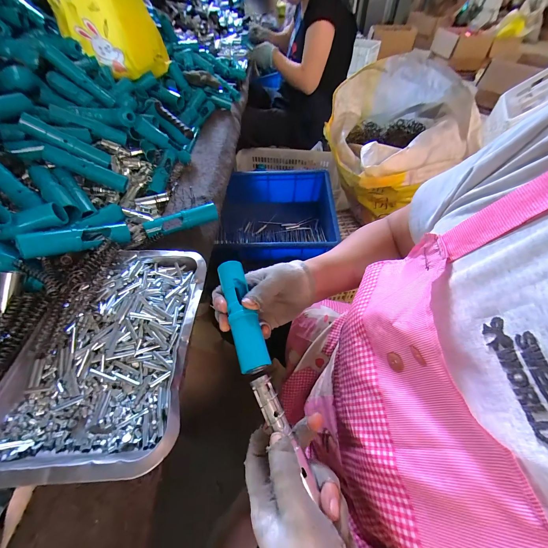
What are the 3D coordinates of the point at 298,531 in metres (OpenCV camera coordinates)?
(0.016, 0.174, 0.166)

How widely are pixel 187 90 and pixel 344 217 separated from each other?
681mm

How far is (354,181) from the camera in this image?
1.924 ft

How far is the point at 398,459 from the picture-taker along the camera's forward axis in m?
0.19

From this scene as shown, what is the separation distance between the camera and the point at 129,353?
0.886 feet

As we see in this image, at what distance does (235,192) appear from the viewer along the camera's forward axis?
824 millimetres

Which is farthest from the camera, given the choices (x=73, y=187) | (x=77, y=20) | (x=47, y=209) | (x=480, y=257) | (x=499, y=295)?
(x=77, y=20)

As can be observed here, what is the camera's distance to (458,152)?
0.62 meters

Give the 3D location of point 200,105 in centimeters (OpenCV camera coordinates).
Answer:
(-21.4, -49.1, 71.6)

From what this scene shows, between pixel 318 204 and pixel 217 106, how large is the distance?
44.5 cm

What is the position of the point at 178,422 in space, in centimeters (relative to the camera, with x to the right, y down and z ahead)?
(-8.6, 13.4, 22.1)

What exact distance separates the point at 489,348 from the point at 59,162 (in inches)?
24.12

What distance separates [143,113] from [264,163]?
0.89 meters

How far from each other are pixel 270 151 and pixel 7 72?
41.42 inches

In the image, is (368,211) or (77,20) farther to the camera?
(368,211)

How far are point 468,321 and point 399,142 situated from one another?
2.559ft

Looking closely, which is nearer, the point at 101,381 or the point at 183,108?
the point at 101,381

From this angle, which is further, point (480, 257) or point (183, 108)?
point (183, 108)

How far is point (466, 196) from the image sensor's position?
8.81 inches

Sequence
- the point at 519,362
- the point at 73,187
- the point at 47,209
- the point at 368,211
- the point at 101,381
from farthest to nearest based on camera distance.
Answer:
the point at 368,211 > the point at 73,187 > the point at 47,209 > the point at 101,381 > the point at 519,362

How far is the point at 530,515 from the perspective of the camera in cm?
12.7

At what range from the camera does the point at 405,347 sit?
0.20 m

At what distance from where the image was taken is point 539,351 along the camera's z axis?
0.14m
